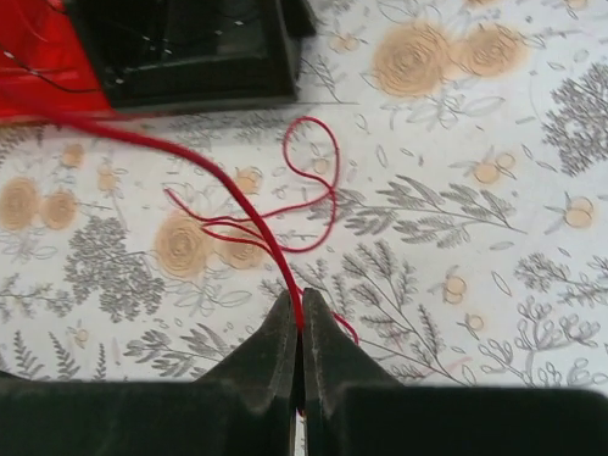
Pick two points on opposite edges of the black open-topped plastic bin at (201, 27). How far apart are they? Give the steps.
Real size ≈ 13.2 cm
Edges: (74, 27), (313, 27)
Size in the image = 313 - 74 = 239 px
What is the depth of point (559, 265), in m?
0.227
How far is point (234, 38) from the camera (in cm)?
30.3
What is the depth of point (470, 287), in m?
0.238
